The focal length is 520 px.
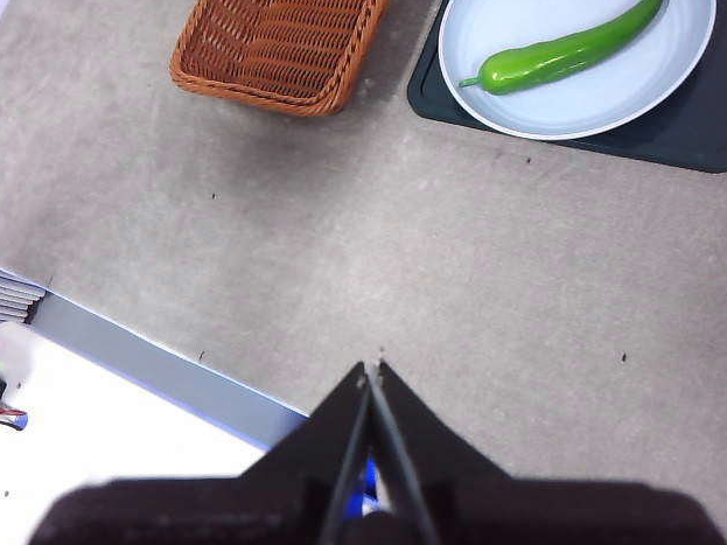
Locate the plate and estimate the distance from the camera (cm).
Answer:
[619, 102], 39.6 cm

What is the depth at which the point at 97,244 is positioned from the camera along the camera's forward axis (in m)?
0.56

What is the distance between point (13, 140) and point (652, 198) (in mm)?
712

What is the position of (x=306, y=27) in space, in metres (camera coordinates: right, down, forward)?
(-0.057, -0.244, 0.527)

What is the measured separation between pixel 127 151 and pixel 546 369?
1.596ft

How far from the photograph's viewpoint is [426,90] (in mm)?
464

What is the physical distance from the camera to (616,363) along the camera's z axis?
0.36m

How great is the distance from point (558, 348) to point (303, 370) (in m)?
0.20

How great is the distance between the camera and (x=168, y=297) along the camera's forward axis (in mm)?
513

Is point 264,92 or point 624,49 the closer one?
point 624,49

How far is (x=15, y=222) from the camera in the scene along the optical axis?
62.1cm

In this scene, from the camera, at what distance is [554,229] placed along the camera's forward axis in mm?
397

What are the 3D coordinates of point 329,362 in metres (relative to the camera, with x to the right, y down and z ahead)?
(-0.028, 0.075, 0.436)

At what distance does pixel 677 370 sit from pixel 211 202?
421mm

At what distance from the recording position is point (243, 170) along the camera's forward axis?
520mm

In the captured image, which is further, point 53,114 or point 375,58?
point 53,114

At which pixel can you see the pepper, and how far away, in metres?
[561, 56], 0.396 metres

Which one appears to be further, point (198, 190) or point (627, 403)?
point (198, 190)

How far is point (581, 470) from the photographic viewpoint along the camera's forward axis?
350mm
